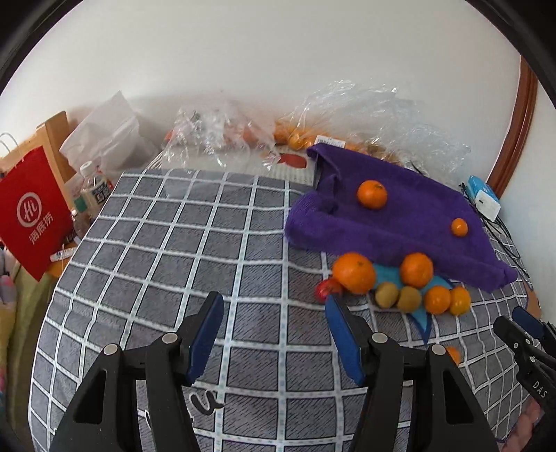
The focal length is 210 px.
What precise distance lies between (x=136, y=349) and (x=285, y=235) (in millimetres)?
173

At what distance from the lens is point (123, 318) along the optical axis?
14.0 cm

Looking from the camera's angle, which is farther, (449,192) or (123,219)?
(449,192)

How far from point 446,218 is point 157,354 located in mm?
434

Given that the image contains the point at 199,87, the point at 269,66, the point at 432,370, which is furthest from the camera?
the point at 199,87

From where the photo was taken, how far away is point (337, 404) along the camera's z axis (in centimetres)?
11.9

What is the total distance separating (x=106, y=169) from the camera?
1.117 ft

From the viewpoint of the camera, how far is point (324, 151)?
0.315 meters

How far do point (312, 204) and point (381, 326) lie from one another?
136 mm

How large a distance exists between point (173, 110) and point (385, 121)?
19.76 inches

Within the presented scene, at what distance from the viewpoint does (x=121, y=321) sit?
0.452 ft

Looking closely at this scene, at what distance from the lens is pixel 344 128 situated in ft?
1.255

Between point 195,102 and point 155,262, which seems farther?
point 195,102

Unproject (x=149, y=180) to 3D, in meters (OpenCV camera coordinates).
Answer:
(-0.179, -0.088, 0.259)

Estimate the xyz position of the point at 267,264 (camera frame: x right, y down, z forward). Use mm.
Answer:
(-7, 21, 199)

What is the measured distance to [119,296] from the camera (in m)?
0.154

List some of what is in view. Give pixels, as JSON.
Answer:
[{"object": "small red fruit", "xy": [326, 289]}]

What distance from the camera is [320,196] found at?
0.738 feet
